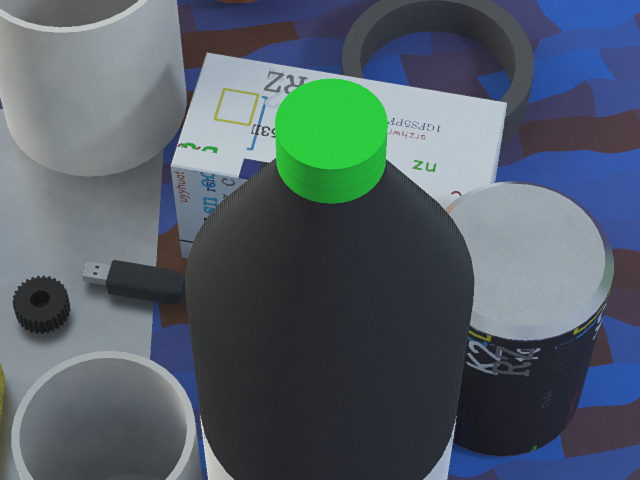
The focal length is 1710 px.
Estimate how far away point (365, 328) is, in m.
0.482
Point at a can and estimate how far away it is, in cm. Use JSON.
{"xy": [528, 314], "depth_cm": 65.3}
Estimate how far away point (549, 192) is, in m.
0.683
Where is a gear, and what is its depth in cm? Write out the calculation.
Position in the image: (38, 295)
Edges: (35, 278), (48, 333)
Apparent span = sqrt((48 - 35)^2 + (333 - 278)^2) = 57 px
Real span ≈ 2.6 cm
Distance from the camera = focal length * real span / apparent span = 1710 * 2.6 / 57 = 78.0 cm
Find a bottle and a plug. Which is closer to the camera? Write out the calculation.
Bottle: pixel (329, 307), depth ≈ 47.7 cm
Plug: pixel (137, 281), depth ≈ 77.6 cm
Depths: 47.7 < 77.6
Closer to the camera: bottle
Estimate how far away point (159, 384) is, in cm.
65.0
